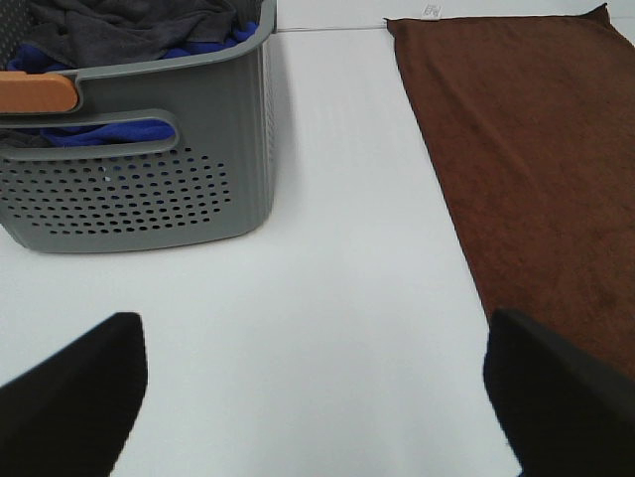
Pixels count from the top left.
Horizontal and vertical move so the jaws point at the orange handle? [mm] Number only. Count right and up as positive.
-152, 38
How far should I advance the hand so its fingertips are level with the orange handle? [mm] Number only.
196
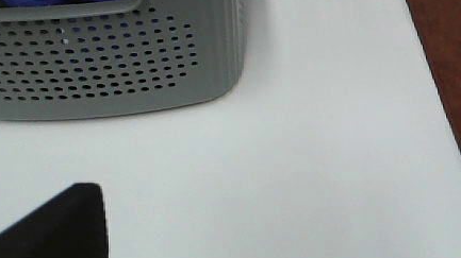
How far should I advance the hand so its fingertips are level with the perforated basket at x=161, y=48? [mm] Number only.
267
